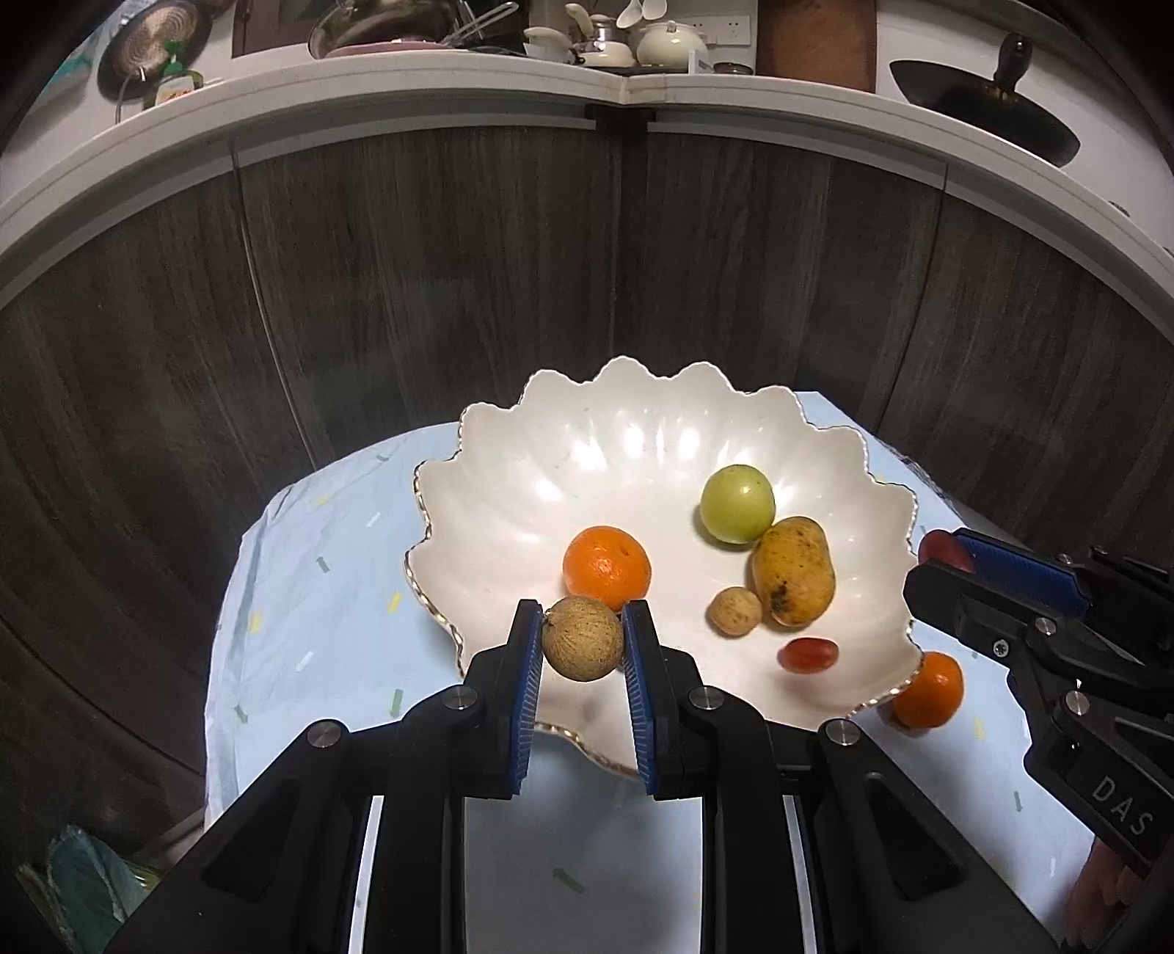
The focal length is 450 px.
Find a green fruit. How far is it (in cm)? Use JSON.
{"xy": [735, 498], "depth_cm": 25.0}
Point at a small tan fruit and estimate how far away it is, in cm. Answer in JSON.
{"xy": [580, 630], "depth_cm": 10.7}
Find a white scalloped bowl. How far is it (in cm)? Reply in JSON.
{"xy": [625, 448], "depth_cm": 32.0}
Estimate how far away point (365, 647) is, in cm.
21.9
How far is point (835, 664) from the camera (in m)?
0.192
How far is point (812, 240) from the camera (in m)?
0.363
